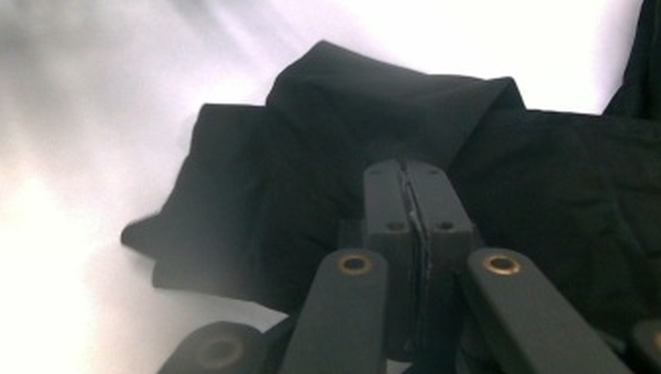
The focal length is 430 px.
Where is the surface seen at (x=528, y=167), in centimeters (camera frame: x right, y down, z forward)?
(5.5, -0.5, 11.3)

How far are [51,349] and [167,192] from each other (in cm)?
5.1

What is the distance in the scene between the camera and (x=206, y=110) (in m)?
0.160

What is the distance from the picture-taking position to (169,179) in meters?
0.144

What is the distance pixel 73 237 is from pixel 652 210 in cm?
16.3

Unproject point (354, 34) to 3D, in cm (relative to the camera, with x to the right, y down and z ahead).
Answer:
(1.1, -6.6, 18.1)

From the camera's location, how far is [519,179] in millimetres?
111

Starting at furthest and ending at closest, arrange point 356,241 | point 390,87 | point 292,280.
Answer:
point 390,87 → point 292,280 → point 356,241

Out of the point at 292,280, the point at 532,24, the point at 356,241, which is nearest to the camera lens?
the point at 356,241

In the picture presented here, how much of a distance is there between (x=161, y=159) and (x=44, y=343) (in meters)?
0.062

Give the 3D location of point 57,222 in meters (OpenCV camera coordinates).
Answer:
(-0.086, 0.011, 0.142)

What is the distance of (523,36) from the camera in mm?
177

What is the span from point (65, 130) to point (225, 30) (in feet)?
0.242

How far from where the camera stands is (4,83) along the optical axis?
0.178 m

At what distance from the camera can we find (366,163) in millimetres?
121

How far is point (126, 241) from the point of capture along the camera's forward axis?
0.445ft

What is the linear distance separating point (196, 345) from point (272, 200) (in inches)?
2.52

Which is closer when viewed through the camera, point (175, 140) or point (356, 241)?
point (356, 241)

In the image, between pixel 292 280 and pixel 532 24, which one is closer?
pixel 292 280

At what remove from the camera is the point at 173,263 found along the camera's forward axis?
0.111 meters

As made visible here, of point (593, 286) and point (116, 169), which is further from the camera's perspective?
point (116, 169)

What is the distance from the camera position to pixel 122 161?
152 mm

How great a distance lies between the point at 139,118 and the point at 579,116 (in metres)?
0.150
